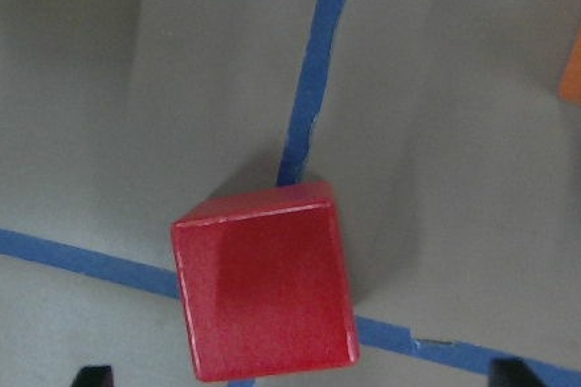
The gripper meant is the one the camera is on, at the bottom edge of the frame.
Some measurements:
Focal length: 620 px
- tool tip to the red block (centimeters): 3.3
